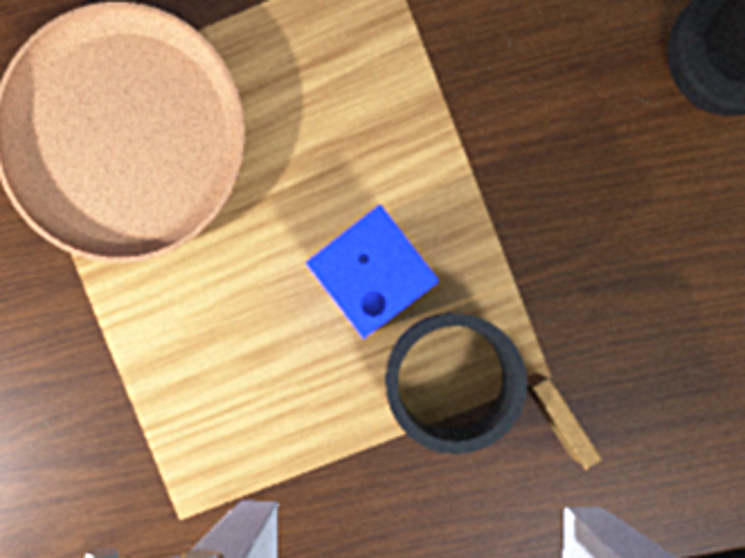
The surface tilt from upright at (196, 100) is 90 deg.
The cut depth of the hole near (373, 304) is 0.010 m.
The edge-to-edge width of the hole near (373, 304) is 0.016 m.
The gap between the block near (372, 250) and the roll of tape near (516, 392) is 0.015 m.
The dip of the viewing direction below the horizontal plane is 87 deg.
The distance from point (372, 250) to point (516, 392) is 0.131 m.
